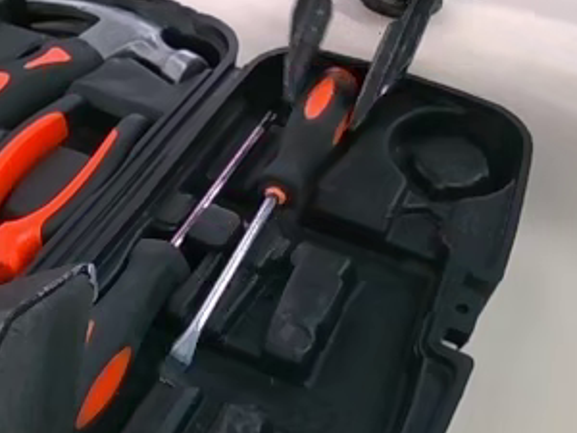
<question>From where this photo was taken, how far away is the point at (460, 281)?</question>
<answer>27.8 cm</answer>
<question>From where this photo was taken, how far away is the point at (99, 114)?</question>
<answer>35.1 cm</answer>
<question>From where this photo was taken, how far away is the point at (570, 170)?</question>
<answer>36.9 cm</answer>
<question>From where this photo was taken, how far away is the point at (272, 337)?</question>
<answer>26.7 cm</answer>
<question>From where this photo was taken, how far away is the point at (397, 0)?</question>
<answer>35.5 cm</answer>
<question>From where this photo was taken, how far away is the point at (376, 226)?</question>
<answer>30.9 cm</answer>
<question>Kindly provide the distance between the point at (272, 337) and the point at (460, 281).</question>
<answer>7.2 cm</answer>
